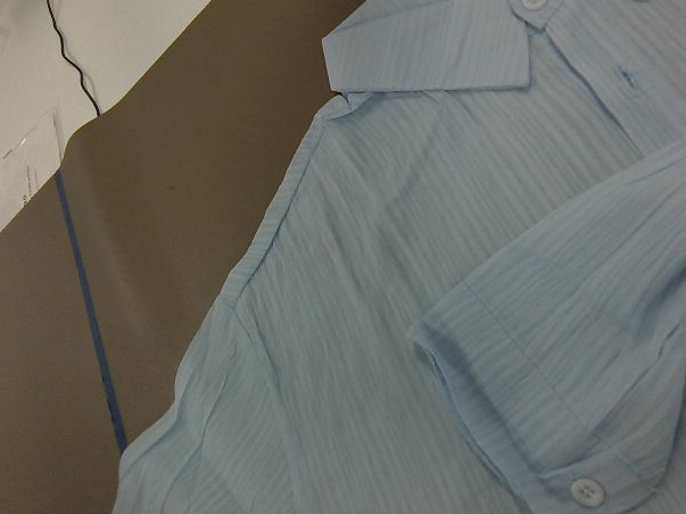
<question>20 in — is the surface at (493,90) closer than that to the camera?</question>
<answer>Yes.</answer>
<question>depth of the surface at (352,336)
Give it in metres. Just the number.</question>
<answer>0.298</answer>
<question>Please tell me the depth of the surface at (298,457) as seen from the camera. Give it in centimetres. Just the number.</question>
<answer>30.3</answer>
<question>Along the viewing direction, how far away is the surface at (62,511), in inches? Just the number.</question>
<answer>16.0</answer>
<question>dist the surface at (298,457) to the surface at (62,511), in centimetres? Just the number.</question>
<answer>23.3</answer>
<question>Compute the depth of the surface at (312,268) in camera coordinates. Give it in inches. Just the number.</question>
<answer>12.6</answer>
